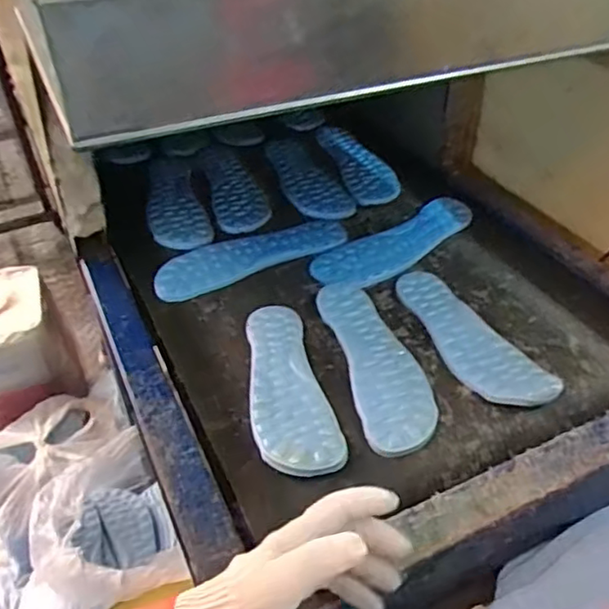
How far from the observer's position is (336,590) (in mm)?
457

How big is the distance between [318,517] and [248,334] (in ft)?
0.96

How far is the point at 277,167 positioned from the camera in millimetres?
986

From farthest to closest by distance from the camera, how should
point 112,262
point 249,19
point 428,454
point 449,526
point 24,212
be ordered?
point 24,212
point 112,262
point 428,454
point 449,526
point 249,19

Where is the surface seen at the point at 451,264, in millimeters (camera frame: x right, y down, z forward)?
(190, -52, 800)

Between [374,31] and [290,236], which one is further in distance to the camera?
[290,236]

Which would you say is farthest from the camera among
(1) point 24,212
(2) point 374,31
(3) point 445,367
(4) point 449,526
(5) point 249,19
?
(1) point 24,212

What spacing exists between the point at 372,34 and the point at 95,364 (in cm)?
137.6

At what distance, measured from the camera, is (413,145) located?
1087 millimetres

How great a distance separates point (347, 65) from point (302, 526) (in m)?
0.34

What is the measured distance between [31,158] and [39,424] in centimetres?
106.4

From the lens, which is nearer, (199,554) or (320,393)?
(199,554)

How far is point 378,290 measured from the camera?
29.98 inches

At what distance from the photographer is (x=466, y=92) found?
902 millimetres

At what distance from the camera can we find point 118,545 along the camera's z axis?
0.99 meters

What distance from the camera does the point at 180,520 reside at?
0.52 metres

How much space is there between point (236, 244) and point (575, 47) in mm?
451

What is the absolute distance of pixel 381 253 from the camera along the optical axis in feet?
2.67

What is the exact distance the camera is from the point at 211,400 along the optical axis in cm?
62.8

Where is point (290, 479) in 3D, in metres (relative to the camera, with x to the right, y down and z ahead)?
(-0.012, 0.156, 0.552)

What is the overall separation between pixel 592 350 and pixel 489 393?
0.15m

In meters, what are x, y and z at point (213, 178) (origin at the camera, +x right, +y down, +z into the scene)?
(-0.139, -0.193, 0.952)

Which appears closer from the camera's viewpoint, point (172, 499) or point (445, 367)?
point (172, 499)
